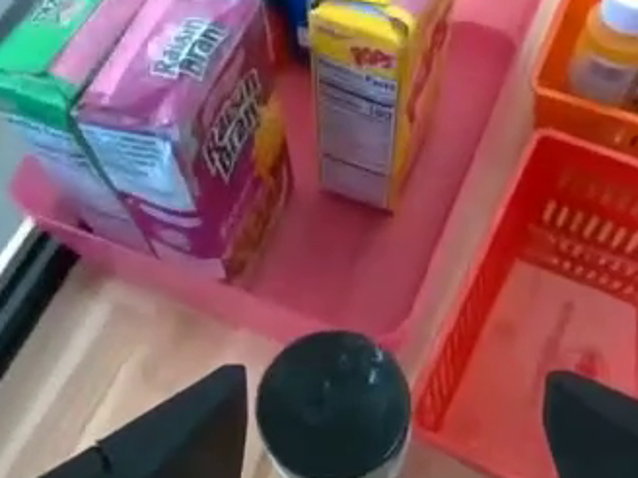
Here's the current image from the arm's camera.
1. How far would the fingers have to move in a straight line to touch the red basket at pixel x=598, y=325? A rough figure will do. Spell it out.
nine inches
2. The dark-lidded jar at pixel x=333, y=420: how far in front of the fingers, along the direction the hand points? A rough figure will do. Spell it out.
two inches
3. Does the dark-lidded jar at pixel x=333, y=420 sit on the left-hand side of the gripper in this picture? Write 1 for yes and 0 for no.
1
